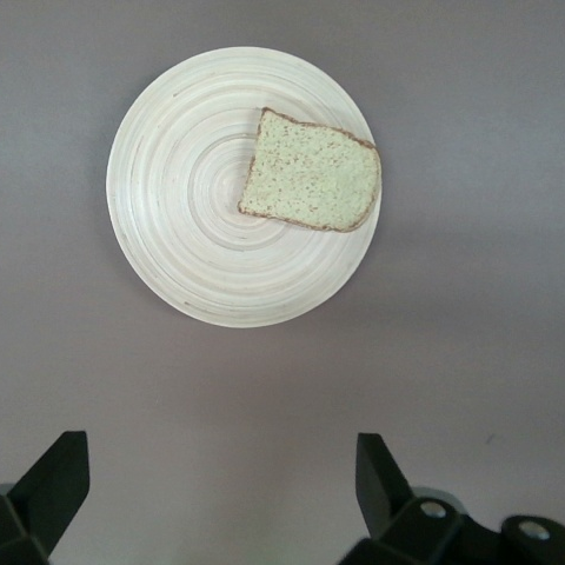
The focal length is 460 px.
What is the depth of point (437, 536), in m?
0.097
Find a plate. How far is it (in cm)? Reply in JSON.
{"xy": [232, 270], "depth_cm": 54.1}
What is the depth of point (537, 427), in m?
0.628
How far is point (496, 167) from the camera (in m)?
0.547
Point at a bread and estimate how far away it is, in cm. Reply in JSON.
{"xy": [313, 177], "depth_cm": 50.0}
